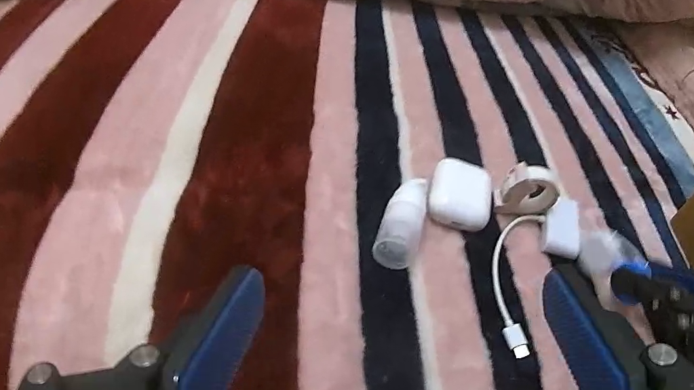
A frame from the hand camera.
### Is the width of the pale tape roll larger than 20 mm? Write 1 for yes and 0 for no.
1

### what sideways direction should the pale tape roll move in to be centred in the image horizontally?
left

